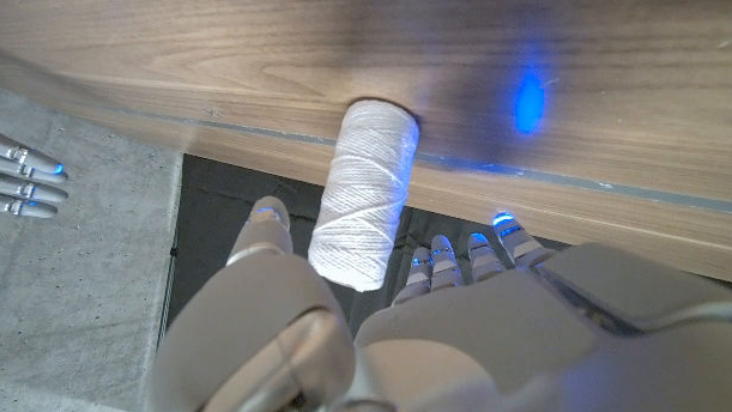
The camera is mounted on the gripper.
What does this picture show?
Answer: A robot hand is reaching toward a spool of white cord at a wood-grain surface, with another hand's fingertips visible at the left.
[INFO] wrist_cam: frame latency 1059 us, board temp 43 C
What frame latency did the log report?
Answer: 1059 us
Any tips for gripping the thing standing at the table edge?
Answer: Close the thumb and fingers around its sides with a light, even squeeze so the windings don't slip.
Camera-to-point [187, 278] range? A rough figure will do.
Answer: 869 millimetres, roughly.
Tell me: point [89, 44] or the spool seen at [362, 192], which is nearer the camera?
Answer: The spool seen at [362, 192] is the nearer one.
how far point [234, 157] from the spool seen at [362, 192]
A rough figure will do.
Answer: Roughly 481 millimetres.
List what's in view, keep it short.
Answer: White cord spool, wooden surface, robot hands, grey floor, dark mat
